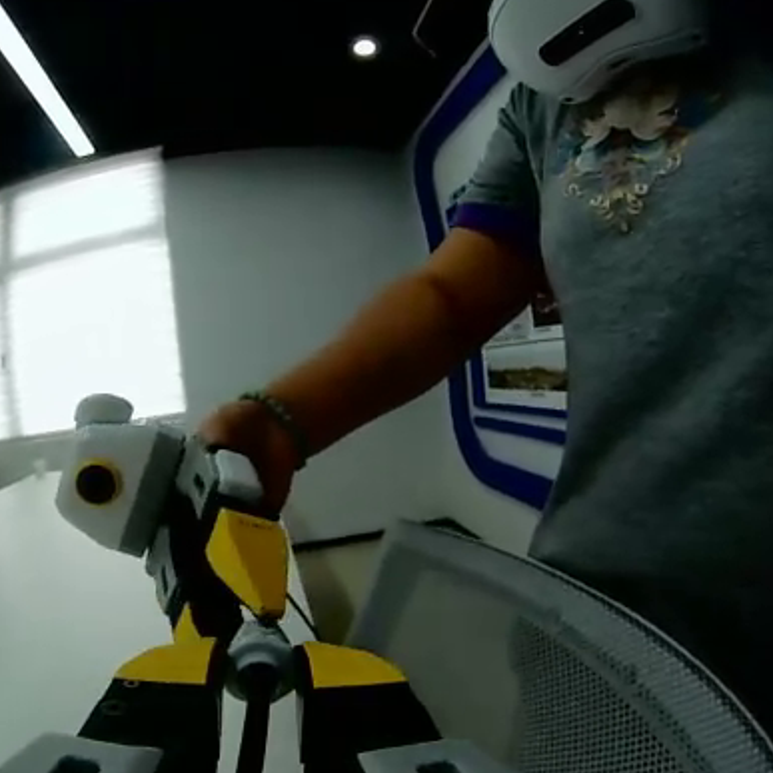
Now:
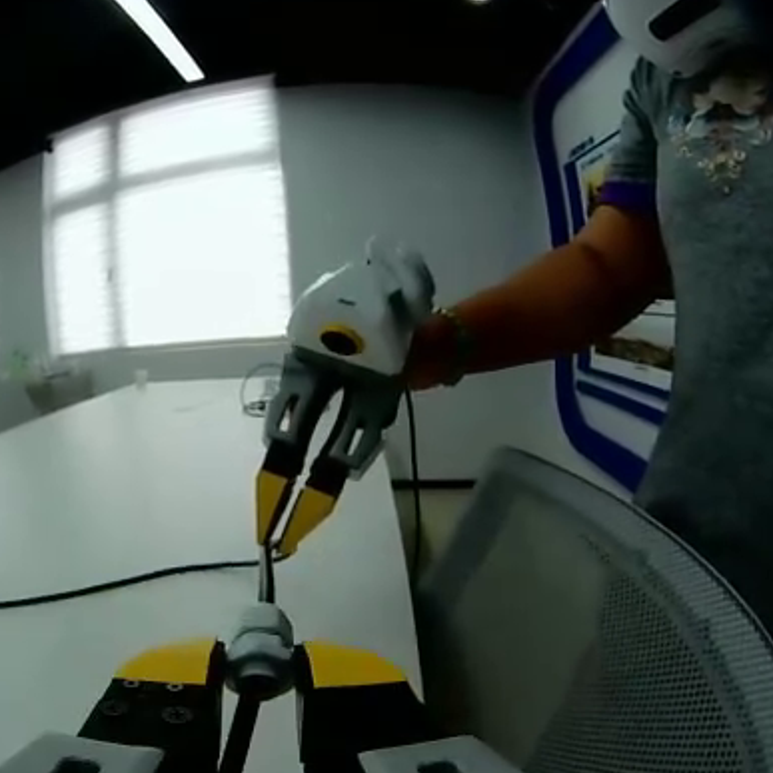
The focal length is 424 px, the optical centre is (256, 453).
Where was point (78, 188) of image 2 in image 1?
out of view
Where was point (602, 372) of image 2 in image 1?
[498, 405]
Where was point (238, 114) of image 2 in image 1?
[127, 189]
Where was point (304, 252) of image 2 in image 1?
[192, 328]
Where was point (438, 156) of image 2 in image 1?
[320, 218]
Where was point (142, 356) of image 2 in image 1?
[39, 445]
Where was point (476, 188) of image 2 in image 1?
[359, 245]
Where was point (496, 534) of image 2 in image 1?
[405, 607]
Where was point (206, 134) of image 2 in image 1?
[95, 211]
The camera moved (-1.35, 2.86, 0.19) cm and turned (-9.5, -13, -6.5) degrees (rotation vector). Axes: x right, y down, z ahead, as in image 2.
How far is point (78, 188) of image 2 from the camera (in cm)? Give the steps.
In image 1: out of view, so can't triangulate
Depth by eye ≈ 257.1 cm
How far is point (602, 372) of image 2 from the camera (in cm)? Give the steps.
In image 1: (498, 405)
Lens distortion: too large to triangulate
Depth by eye ≈ 151.6 cm
